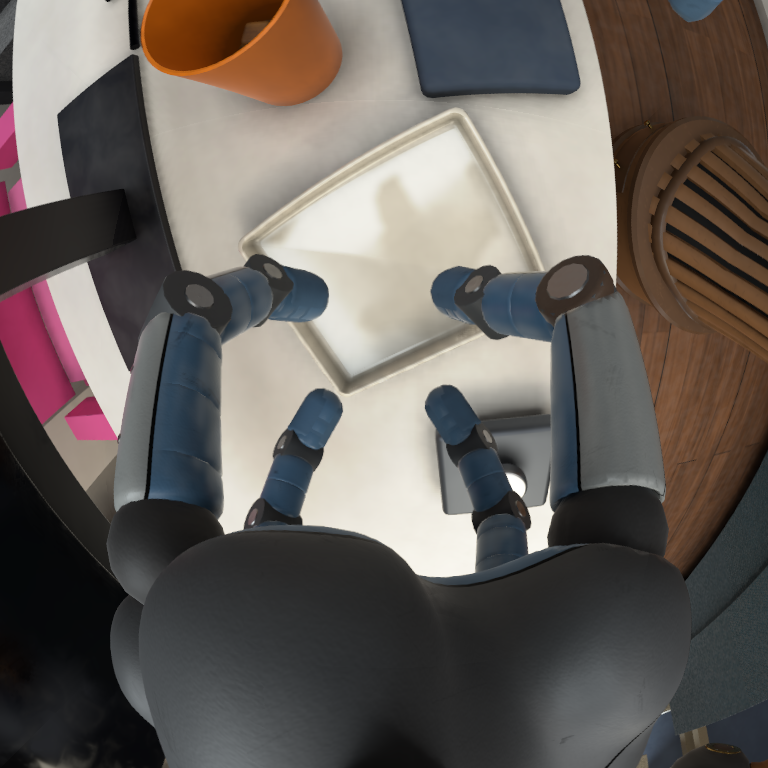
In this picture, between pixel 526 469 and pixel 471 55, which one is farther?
pixel 526 469

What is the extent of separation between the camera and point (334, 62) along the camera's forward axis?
0.661ft

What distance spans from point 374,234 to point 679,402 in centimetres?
149.4

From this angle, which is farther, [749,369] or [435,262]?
[749,369]

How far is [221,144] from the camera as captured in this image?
259 mm

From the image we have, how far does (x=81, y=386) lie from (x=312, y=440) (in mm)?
1123

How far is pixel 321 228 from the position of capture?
29.2 cm

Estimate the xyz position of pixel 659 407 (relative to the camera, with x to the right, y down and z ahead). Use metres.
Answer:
(1.106, 0.094, 1.157)

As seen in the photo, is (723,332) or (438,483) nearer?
(438,483)

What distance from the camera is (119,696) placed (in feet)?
0.476

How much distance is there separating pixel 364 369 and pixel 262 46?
291 millimetres

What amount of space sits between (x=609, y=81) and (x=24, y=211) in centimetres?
128.6

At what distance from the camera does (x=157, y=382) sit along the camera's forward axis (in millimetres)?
63

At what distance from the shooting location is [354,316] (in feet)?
1.090

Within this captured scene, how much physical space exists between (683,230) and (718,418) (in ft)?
3.819

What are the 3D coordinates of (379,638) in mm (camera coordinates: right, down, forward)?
(0, 22, 26)

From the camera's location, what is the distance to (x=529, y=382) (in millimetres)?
353

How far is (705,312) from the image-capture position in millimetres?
611

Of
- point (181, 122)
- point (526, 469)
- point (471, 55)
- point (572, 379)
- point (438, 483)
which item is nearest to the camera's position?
point (572, 379)

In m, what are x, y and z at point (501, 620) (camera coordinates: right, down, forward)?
(0.016, 0.033, 0.041)

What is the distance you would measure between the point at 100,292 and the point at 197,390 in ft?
1.378

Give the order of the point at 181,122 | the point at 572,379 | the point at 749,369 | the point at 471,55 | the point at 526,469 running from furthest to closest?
the point at 749,369
the point at 526,469
the point at 181,122
the point at 471,55
the point at 572,379

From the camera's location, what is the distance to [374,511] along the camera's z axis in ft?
1.568
